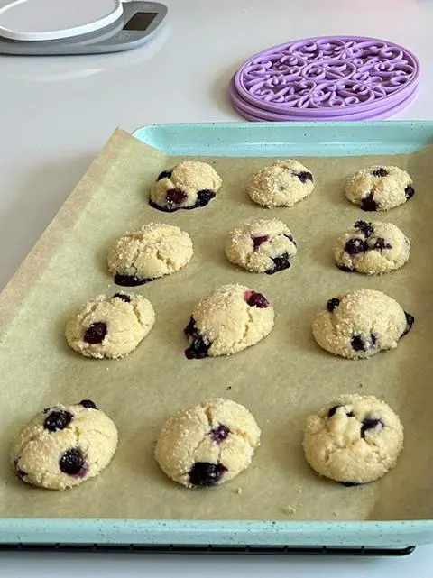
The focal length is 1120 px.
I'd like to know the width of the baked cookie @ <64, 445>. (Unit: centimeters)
~6.9 cm

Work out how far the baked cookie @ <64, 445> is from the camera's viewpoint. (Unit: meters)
~0.713 m

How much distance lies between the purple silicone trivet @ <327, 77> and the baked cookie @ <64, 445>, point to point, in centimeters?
~47.0 cm

